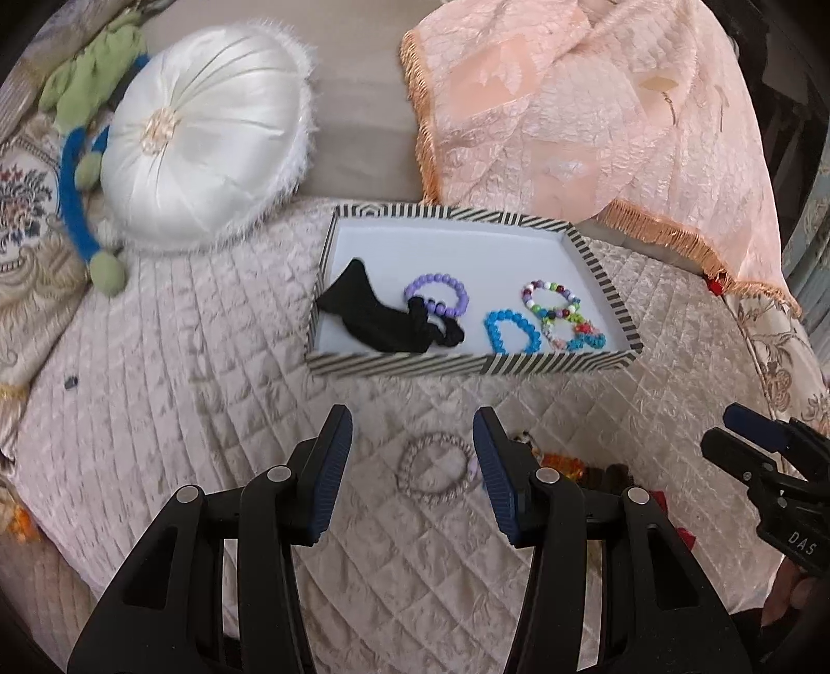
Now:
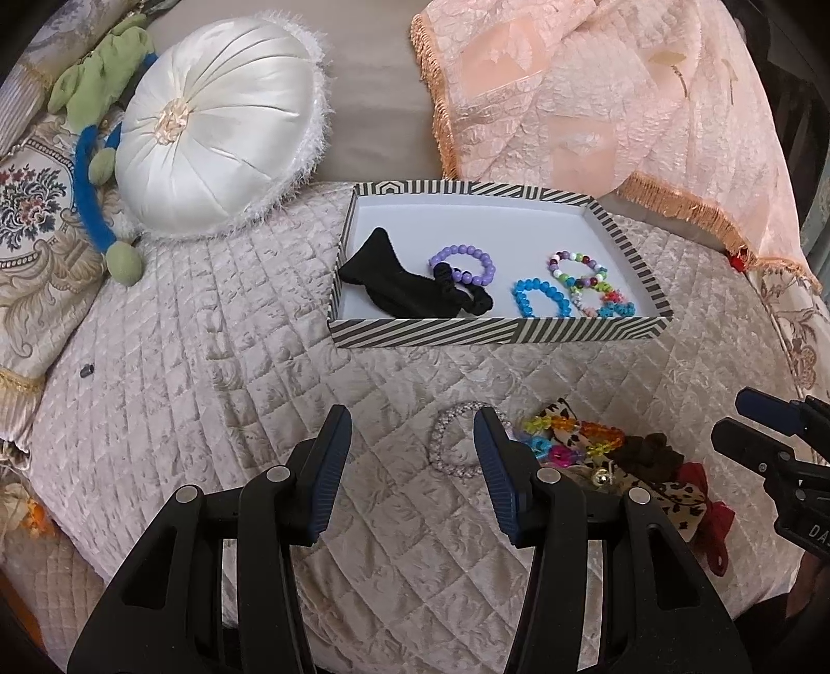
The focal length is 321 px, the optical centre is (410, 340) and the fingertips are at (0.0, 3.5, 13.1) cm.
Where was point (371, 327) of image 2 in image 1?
[346, 360]
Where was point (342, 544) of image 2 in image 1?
[318, 562]
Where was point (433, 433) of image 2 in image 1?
[402, 462]
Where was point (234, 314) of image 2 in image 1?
[215, 336]
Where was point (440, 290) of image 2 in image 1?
[414, 323]
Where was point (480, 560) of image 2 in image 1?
[445, 578]
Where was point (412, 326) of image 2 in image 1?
[385, 360]
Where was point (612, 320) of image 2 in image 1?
[581, 354]
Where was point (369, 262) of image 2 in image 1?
[345, 295]
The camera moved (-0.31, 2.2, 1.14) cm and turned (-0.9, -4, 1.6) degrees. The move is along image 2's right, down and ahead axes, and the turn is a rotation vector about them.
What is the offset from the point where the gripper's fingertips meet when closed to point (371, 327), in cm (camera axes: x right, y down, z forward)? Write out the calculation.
Match in image 1: (346, 360)
Lens distortion: small
With the camera's turn undone = (346, 360) rotated by (0.9, 4, -1.6) degrees = (370, 356)
Disparity in y = 356 - 327 = 29 px
Pixels from centre = 356 - 340 = 16 px
Depth = (focal length × move down - pixels from centre × move ahead) / disparity = (321 × 2.2 - 16 × 1.14) / 29 = (706.2 - 18.24) / 29 = 687.96 / 29 = 23.7 cm
Right of the camera = (x - centre x) × depth / focal length = (371 - 410) × 23.7 / 321 = -2.9 cm
Down from the camera = (y - centre y) × depth / focal length = (327 - 340) × 23.7 / 321 = -1.0 cm
From the fingertips = (right, down, depth) - fingertips = (-2.9, -1.0, 23.7) - (0.0, 3.5, 13.1) = (-2.9, -4.5, 10.6) cm
Between the fingers? no
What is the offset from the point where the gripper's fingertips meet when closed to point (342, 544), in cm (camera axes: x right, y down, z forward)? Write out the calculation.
Match in image 1: (318, 562)
Lens distortion: too large to triangulate
Depth ≈ 16.6 cm
Right of the camera ≈ -4.3 cm
Down from the camera ≈ 12.6 cm
From the fingertips = (right, down, depth) - fingertips = (-4.3, 12.6, 16.6) - (0.0, 3.5, 13.1) = (-4.3, 9.1, 3.5) cm
Between the fingers? no
